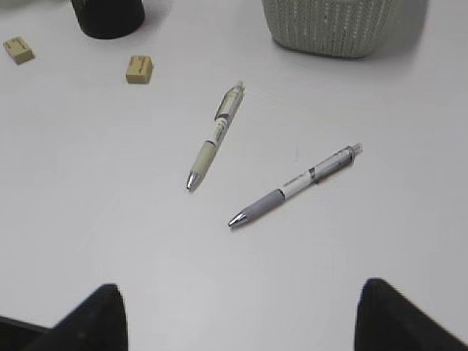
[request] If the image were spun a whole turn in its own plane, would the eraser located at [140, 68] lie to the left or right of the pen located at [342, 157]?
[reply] left
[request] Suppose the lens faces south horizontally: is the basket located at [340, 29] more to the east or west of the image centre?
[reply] west
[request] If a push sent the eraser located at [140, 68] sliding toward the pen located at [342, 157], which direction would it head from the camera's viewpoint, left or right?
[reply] right
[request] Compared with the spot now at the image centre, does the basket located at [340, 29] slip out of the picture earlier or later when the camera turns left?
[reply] earlier
